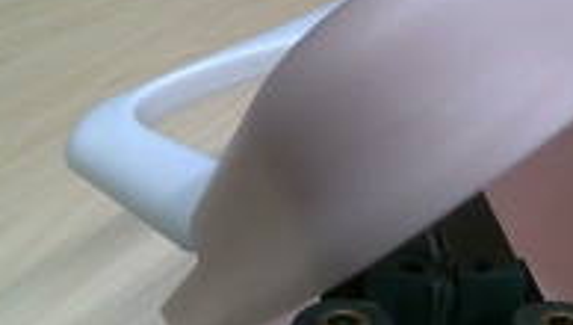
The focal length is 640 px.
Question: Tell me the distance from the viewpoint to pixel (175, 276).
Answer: 35.4cm

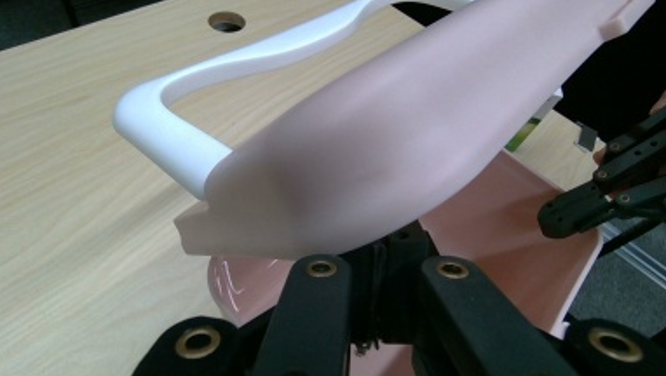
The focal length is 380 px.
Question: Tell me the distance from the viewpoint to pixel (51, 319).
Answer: 27.5cm

